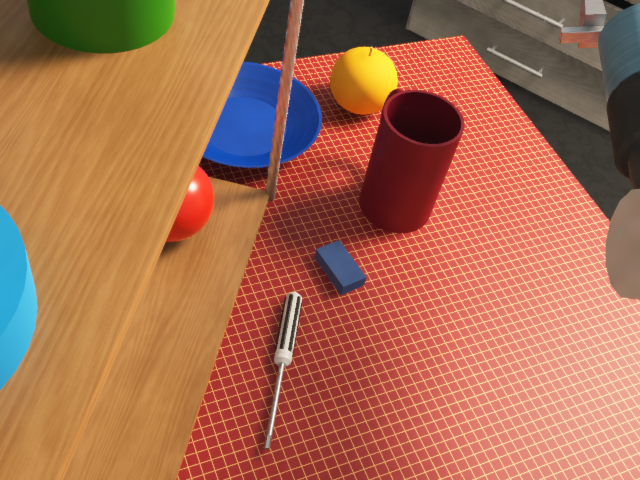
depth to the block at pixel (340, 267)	65.5 cm
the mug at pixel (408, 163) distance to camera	63.7 cm
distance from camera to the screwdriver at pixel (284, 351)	59.3 cm
